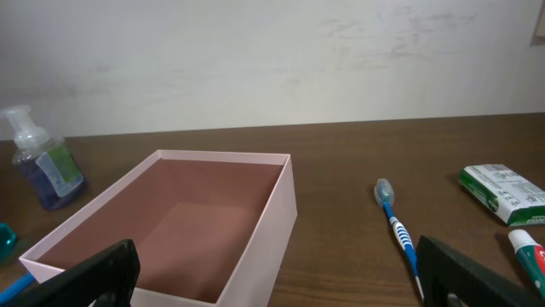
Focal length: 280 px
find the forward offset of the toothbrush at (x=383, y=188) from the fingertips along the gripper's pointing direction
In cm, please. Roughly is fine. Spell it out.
twenty-four centimetres
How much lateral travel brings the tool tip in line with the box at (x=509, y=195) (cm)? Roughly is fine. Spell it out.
right: twenty-seven centimetres
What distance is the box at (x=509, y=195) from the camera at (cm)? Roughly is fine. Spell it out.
thirty-one centimetres
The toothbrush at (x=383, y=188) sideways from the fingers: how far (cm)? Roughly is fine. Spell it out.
right: fifteen centimetres
